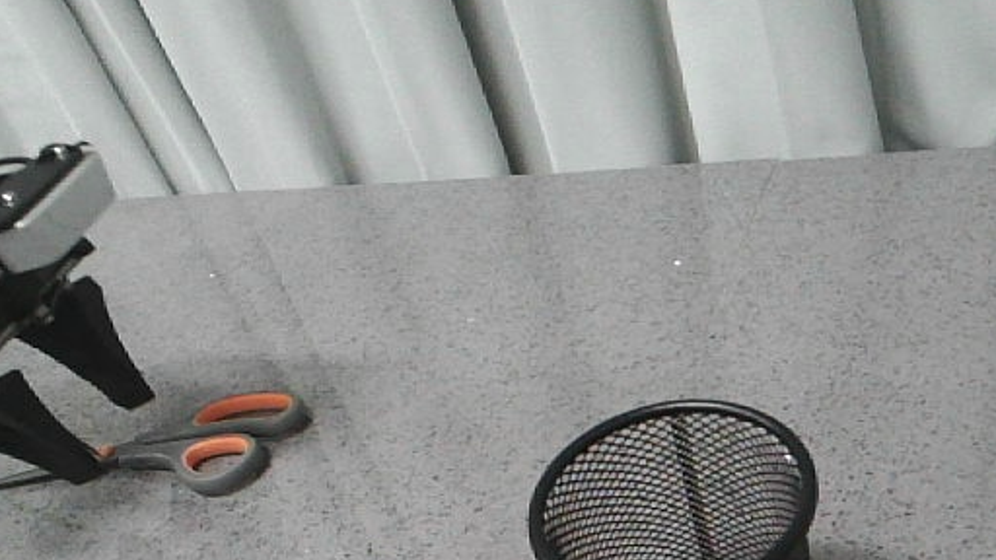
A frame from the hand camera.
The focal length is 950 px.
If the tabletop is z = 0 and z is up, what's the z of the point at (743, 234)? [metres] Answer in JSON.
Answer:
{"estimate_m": 0.000}
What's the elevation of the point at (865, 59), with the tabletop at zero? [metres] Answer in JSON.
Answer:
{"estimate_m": 0.055}
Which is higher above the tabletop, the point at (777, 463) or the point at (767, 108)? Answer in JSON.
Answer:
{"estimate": "point at (777, 463)"}
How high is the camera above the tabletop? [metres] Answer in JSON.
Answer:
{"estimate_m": 0.290}
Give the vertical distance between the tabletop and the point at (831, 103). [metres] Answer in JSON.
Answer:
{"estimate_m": 0.035}
